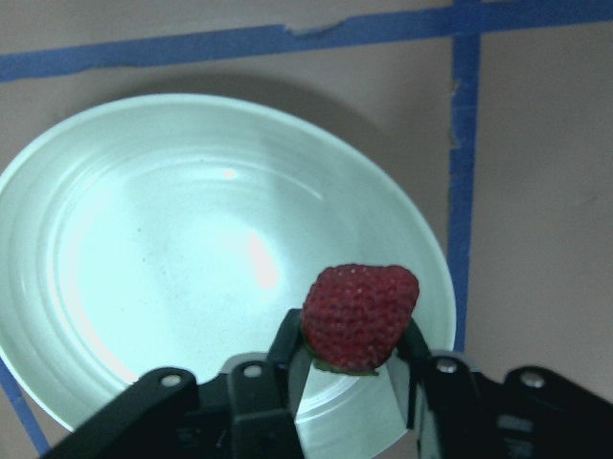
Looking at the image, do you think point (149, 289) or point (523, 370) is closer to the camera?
point (523, 370)

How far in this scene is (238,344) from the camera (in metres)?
0.217

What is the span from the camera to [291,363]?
4.65 inches

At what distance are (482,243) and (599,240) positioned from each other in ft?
0.162

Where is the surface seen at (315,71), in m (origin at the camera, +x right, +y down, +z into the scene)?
(0.000, -0.058, 0.165)

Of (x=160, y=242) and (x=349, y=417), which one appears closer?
(x=160, y=242)

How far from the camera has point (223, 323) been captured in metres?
0.211

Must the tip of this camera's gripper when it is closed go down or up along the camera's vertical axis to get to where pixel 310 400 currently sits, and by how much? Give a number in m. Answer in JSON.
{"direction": "down", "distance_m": 0.049}

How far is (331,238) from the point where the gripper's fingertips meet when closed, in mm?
43

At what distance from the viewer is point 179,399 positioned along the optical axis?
0.099 m

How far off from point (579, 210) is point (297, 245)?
11.8cm

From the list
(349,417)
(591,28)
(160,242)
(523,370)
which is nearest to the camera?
(523,370)

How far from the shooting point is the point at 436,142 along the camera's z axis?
0.175 meters

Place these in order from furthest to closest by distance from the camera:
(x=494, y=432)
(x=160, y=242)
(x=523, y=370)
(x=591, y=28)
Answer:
(x=160, y=242)
(x=591, y=28)
(x=523, y=370)
(x=494, y=432)

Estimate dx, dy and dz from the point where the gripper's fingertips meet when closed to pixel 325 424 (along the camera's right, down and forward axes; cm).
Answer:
(-0.6, 6.2, 6.9)

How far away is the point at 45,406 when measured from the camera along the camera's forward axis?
0.210 metres

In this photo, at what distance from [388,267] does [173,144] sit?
95mm

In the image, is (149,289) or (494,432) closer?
(494,432)

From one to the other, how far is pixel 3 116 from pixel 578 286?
25.5 cm

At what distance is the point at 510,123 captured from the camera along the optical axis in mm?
171

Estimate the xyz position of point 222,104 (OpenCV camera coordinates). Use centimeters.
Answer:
(-3.2, -4.2, 15.4)

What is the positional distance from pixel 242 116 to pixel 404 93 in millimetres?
61

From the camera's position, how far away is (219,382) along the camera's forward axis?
11.3 centimetres

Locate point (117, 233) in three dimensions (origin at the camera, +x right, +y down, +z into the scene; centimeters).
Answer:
(-8.5, 0.3, 19.2)

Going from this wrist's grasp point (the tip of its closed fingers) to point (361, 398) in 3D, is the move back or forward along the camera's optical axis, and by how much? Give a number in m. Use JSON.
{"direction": "forward", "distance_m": 0.060}

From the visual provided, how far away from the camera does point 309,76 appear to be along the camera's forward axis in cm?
16.6

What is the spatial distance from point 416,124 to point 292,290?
88 millimetres
